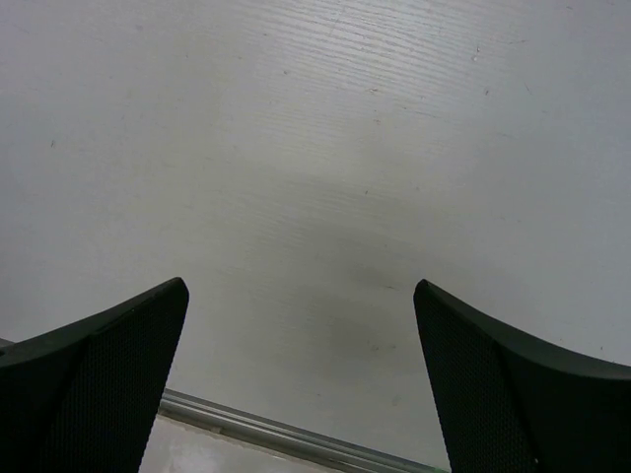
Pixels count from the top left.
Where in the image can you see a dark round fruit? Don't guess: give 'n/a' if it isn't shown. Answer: n/a
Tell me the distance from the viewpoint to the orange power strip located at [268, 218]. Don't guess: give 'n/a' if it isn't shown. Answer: n/a
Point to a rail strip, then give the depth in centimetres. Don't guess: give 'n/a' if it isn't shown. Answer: [266, 430], 36.3 cm
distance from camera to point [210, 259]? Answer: 32.5 cm
